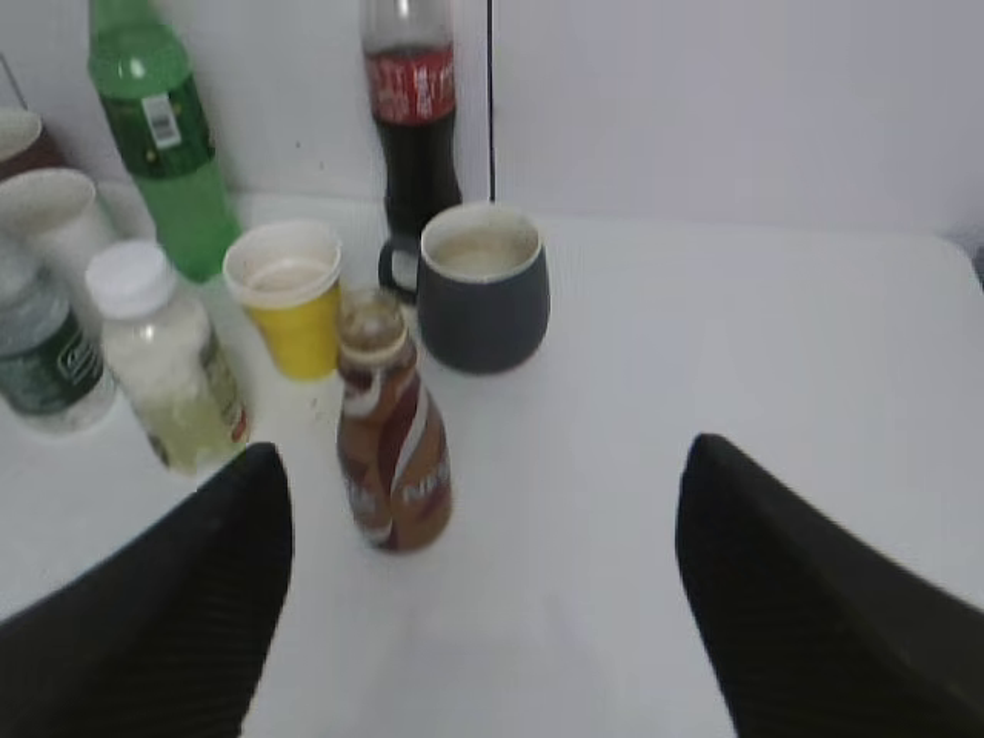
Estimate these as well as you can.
distance the black cup at 483,283 to the yellow paper cup at 282,269 = 14 cm
the black cup at 483,283 est. width = 8 cm
camera range to the bottle at 139,60 = 46 cm
depth at the yellow paper cup at 282,269 = 48 cm
the black cup at 483,283 distance to camera = 44 cm
